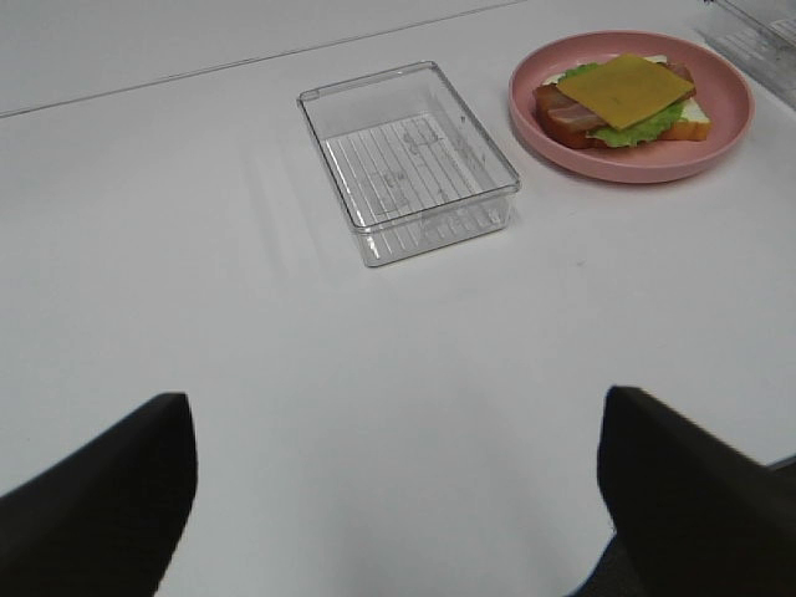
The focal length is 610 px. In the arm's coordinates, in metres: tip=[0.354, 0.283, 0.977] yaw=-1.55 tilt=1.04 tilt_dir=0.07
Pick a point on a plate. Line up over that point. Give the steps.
Plate: pixel (623, 168)
Spot straight below the gripper: below the image
Gap right in the image ≈ 0.174 m
Gap up in the image ≈ 0.325 m
Image right, in the arm's axes = (cos(yaw), sin(yaw)) = (cos(-1.55), sin(-1.55)) = (0.021, -1.000)
Image up, in the arm's axes = (-sin(yaw), cos(yaw)) = (1.000, 0.021)
Move = gap right × image right + gap up × image up = 0.174 × (0.021, -1.000) + 0.325 × (1.000, 0.021) = (0.329, -0.167) m
Target = tip + move = (0.354, 0.283) + (0.329, -0.167) = (0.683, 0.116) m
Distance to move = √(0.329² + (-0.167)²) = 0.369 m
Lined up already (within 0.02 m)? 0.369 ≥ 0.02, so no
